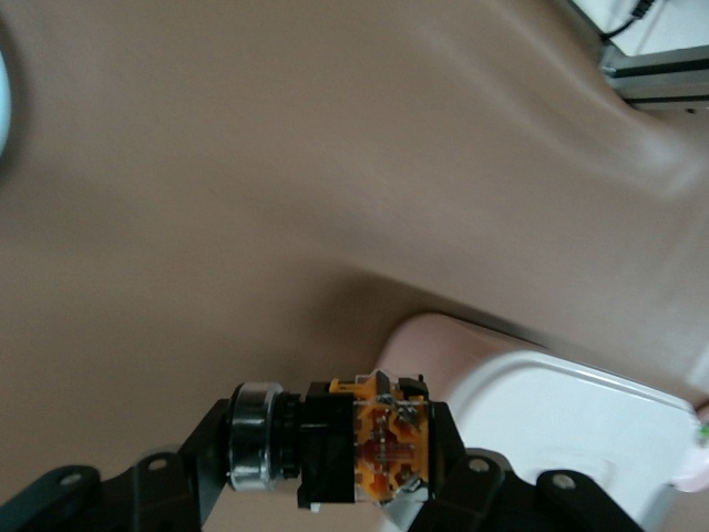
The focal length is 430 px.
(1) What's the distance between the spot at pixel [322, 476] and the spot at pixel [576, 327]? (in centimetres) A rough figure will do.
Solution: 50
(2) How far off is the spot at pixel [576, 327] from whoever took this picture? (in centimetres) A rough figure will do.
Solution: 55
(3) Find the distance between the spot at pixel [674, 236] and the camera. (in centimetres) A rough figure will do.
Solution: 56
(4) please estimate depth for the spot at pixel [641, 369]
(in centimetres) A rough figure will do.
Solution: 63
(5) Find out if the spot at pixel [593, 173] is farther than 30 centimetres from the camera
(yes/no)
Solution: Yes
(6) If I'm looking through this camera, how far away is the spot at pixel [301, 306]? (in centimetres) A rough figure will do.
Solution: 39
